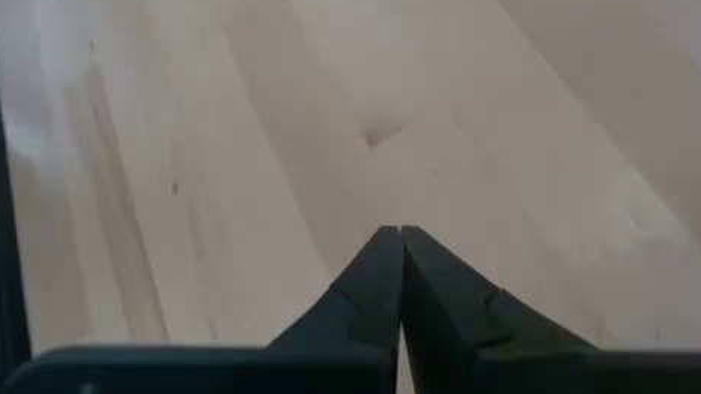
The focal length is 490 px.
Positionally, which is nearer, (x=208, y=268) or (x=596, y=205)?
(x=596, y=205)

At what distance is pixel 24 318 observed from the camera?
29.6cm

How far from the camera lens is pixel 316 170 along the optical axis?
0.254m

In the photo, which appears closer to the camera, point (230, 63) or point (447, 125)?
point (447, 125)

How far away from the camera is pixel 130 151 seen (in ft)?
0.996

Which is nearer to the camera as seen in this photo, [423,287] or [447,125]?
[423,287]

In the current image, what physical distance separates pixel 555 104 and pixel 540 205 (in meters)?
0.048

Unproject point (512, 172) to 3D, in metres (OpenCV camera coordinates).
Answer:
(0.073, -0.011, 0.220)

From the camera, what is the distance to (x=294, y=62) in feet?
0.917

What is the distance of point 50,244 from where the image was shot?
304mm

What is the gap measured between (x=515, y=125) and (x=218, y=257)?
164mm

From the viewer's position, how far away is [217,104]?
29.0cm

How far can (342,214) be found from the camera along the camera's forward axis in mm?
243

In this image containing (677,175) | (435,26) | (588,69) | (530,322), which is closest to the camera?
(530,322)

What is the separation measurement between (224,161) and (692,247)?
0.738 ft

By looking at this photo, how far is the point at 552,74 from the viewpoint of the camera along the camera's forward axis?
8.90 inches

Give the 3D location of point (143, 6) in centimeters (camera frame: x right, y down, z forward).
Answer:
(-14.7, -13.5, 34.0)

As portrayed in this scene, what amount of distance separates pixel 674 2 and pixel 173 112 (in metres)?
0.273

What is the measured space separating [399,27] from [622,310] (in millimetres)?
173

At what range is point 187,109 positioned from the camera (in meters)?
0.298

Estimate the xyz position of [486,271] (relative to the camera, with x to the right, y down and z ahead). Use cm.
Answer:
(5.9, 3.2, 21.2)

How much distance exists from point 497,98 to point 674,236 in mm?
94

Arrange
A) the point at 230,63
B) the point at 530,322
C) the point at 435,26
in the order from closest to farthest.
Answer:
1. the point at 530,322
2. the point at 435,26
3. the point at 230,63
